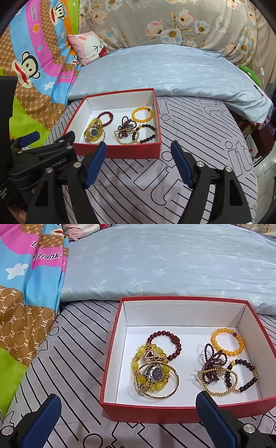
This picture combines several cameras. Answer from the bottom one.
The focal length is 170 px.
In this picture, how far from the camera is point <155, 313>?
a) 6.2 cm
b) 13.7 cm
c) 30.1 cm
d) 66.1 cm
c
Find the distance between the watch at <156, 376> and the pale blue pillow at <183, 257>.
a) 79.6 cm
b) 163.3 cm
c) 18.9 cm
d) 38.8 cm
d
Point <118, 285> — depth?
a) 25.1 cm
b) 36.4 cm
b
